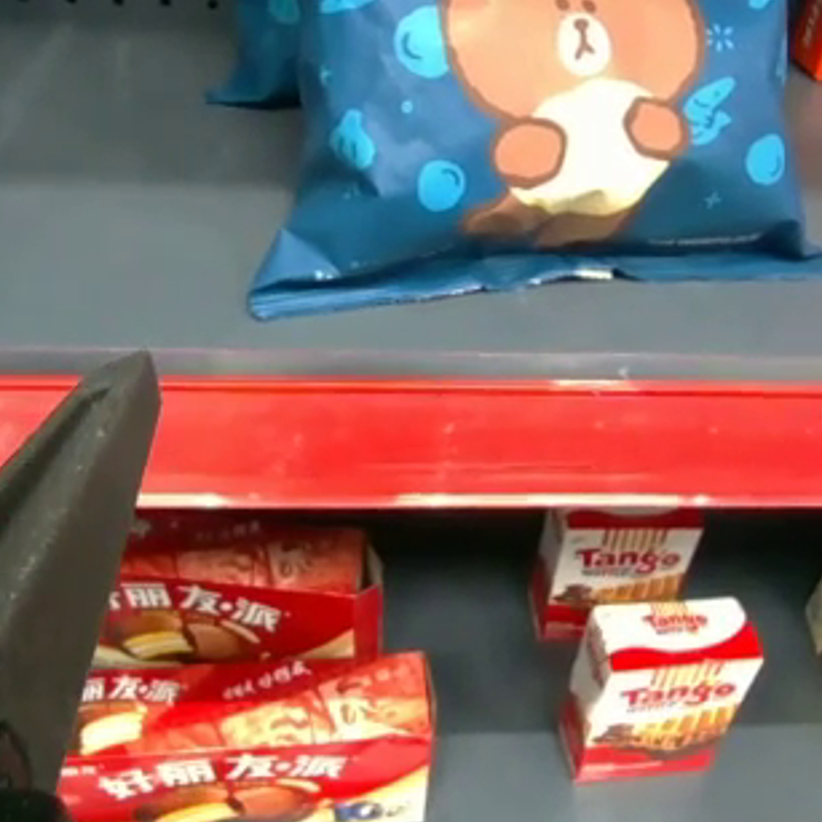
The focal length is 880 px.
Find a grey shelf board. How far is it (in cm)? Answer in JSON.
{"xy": [28, 228], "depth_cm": 32.0}
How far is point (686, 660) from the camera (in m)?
0.518
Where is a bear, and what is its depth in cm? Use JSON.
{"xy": [568, 12], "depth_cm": 28.5}
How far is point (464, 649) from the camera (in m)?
0.660
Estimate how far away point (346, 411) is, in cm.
27.2
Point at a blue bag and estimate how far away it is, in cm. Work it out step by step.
Pixel: (544, 65)
Endpoints: (309, 123), (782, 87)
Size in the image = √((782 - 309)² + (123 - 87)²) = 474 px
Actual size ≈ 15.8 cm
Distance from the camera = focal length · actual size / size in the image = 880 · 15.8 / 474 = 29.3 cm
